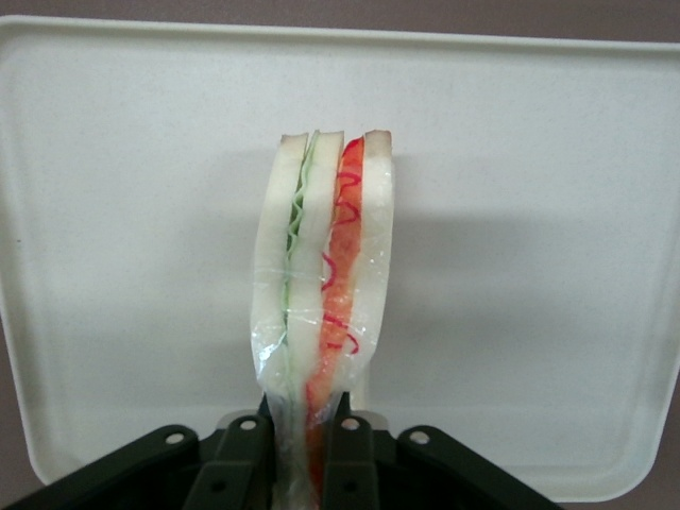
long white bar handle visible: No.
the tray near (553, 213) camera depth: 22.3 centimeters.
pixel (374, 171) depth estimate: 14.2 centimeters.
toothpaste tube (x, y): Toothpaste tube not found.
